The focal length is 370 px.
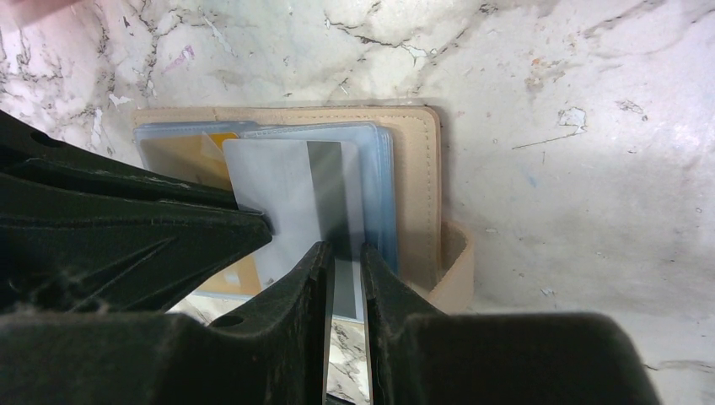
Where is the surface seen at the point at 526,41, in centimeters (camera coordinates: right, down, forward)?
(4.5, -4.4, 9.7)

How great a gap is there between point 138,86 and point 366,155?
0.428 feet

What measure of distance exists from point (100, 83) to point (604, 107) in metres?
0.228

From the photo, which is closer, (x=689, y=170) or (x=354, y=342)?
(x=689, y=170)

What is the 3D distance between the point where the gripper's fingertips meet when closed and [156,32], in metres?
0.126

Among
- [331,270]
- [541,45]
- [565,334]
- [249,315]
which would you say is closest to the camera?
[565,334]

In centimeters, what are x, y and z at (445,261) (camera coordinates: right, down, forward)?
(3.2, 2.1, 13.5)

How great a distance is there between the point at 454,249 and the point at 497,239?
1.5 centimetres

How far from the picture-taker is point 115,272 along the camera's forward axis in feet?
0.416

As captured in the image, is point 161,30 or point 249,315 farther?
point 161,30

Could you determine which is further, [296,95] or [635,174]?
[296,95]

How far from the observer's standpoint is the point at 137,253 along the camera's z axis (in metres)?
0.128

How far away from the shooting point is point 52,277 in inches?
4.59

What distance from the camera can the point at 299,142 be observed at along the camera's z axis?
13.4cm

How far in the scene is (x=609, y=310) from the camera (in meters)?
0.118

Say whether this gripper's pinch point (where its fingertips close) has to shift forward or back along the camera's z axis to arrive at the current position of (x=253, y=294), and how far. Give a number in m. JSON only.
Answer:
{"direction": "forward", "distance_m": 0.037}

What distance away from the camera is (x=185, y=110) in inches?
6.70

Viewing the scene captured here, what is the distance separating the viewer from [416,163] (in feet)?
0.398

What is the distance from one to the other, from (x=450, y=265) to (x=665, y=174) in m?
0.069

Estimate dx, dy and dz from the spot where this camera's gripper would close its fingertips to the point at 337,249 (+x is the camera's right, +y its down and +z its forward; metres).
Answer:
(-0.004, -0.001, 0.000)

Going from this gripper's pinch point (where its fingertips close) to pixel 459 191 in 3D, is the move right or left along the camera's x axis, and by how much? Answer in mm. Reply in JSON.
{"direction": "right", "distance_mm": 39}

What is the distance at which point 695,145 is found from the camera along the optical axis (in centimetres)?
9.0

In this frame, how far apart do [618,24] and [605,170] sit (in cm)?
3.8

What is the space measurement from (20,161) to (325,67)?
10.2cm

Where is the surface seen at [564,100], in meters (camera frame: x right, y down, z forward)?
(0.056, -0.028, 0.099)

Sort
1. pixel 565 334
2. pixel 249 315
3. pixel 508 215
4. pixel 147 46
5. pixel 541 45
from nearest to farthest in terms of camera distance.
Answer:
1. pixel 565 334
2. pixel 249 315
3. pixel 541 45
4. pixel 508 215
5. pixel 147 46

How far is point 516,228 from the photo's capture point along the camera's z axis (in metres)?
0.121
